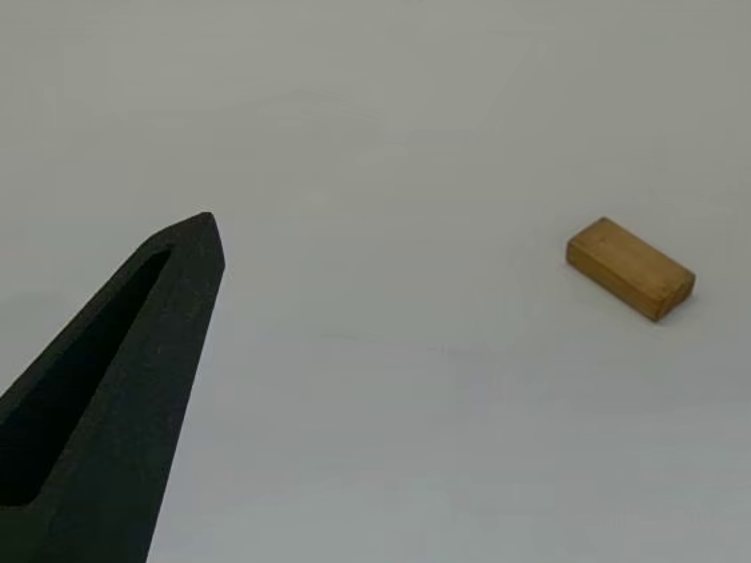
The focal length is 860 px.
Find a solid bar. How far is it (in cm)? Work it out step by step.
Position in the image: (630, 270)
Endpoints: (576, 233), (682, 304)
Span in the image = sqrt((682 - 576)^2 + (304 - 233)^2) = 128 px
Real span ≈ 6.1 cm
Depth = focal length * real span / span in the image = 860 * 6.1 / 128 = 41.0 cm
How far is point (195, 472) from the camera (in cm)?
33.1
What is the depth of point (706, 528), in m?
0.310
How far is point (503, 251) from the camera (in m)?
0.426
